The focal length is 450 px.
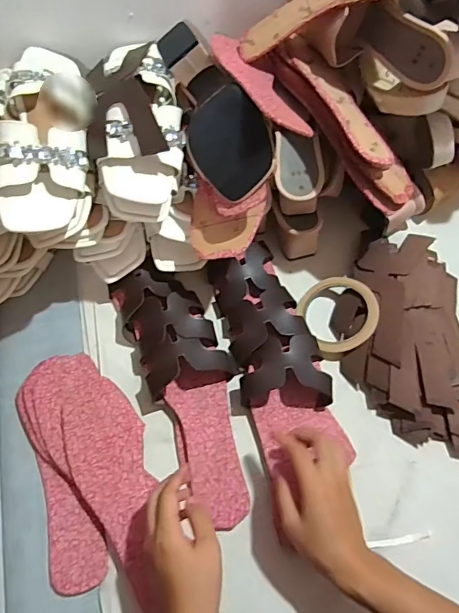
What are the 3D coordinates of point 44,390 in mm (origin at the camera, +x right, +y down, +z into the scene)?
(-220, 98, 531)

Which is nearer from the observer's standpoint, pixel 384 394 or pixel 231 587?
pixel 231 587

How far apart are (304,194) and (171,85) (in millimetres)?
211

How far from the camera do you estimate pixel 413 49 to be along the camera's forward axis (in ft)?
1.540

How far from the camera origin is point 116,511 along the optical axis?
484 mm

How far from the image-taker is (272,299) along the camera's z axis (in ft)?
1.873

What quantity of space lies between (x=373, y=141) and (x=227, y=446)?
1.231 ft

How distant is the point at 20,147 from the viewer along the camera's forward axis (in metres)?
0.418

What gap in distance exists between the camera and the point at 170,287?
0.585 metres

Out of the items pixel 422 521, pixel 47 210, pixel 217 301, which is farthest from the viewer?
pixel 217 301

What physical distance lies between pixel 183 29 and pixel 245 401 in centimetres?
44.7

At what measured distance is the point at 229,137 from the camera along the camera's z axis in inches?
18.46

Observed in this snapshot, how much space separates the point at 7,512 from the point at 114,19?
1.992ft

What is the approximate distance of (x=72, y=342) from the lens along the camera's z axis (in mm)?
579

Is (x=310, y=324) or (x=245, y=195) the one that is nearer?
(x=245, y=195)

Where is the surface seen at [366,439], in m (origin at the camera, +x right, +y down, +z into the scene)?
(0.154, 0.147, 0.539)

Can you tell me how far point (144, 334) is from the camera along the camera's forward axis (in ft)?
1.805

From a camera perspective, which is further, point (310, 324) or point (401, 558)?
point (310, 324)

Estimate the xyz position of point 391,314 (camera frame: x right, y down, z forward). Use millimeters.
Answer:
(192, 7, 559)

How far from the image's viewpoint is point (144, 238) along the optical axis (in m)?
0.576

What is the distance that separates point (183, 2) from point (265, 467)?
570mm

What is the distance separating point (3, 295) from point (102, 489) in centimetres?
27.0

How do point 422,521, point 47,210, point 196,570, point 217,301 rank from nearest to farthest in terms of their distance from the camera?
point 196,570
point 47,210
point 422,521
point 217,301
